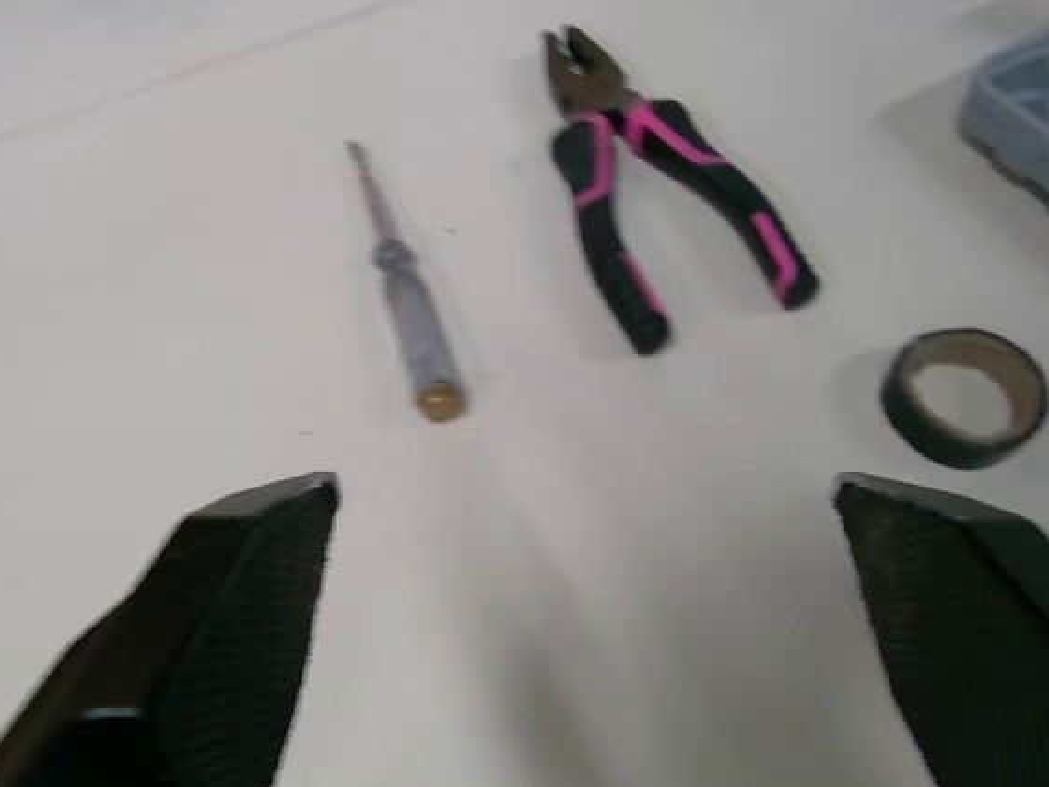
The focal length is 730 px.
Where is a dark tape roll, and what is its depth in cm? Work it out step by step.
Location: (972, 349)
Endpoints: (911, 341), (1017, 447)
Size in the image = sqrt((1017 - 911)^2 + (447 - 341)^2) = 150 px
Physical size: about 4.0 cm
Depth = focal length * physical size / size in the image = 730 * 4.0 / 150 = 19.5 cm
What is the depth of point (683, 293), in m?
0.235
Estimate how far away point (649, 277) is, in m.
0.239
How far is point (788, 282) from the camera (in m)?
0.221
